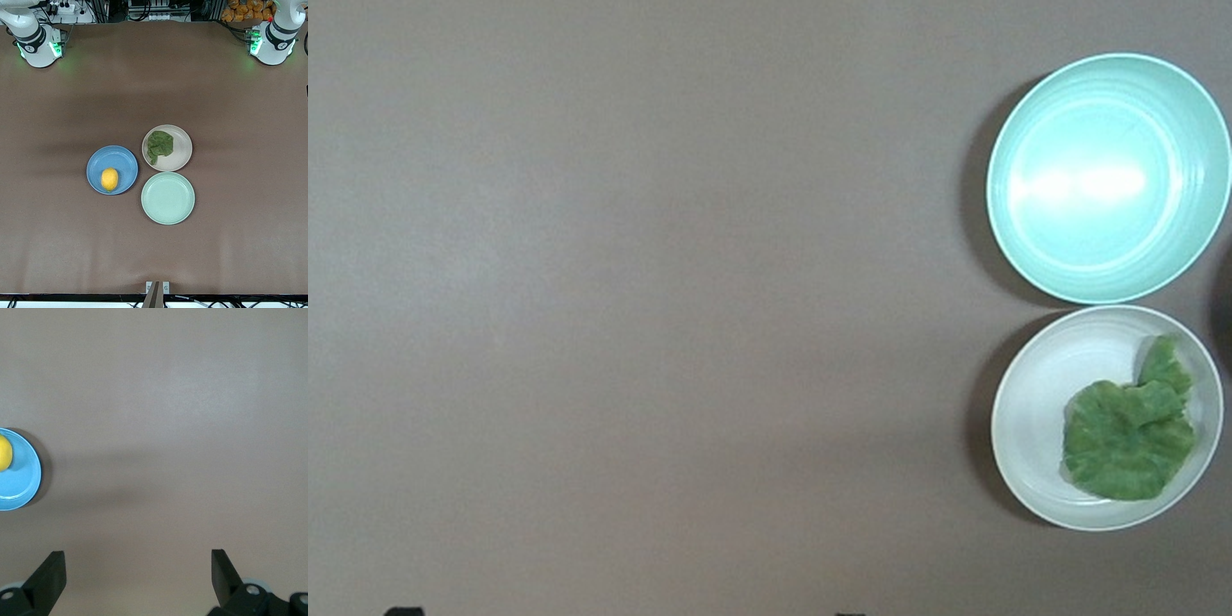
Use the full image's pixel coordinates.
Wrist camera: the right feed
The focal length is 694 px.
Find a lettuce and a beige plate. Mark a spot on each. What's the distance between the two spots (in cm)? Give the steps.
Lettuce: pixel (1126, 438), depth ≈ 60.3 cm
Beige plate: pixel (1029, 420), depth ≈ 61.1 cm
Difference in the image plane ≈ 8.3 cm
Depth difference = 61.1 - 60.3 = 0.8 cm
Distance = sqrt(difference in the image plane^2 + depth difference^2) = sqrt(8.3^2 + 0.8^2) = 8.3 cm
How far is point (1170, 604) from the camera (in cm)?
63.9
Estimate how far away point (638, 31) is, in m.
0.573
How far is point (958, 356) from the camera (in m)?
0.609
